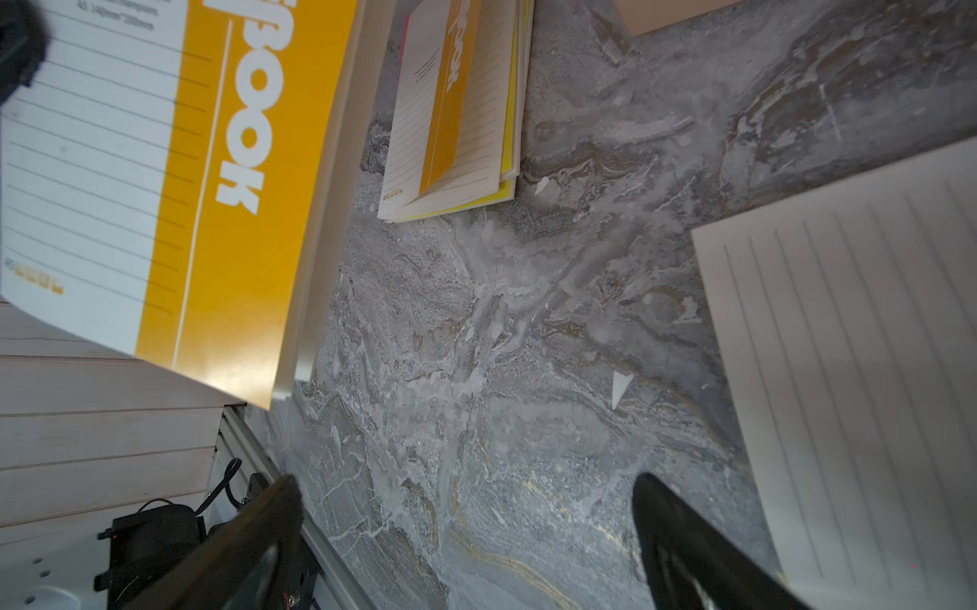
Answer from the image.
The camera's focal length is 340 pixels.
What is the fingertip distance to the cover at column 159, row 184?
16.0 centimeters
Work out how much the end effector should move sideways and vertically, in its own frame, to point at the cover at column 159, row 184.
left: 12.4 centimeters and up: 6.6 centimeters
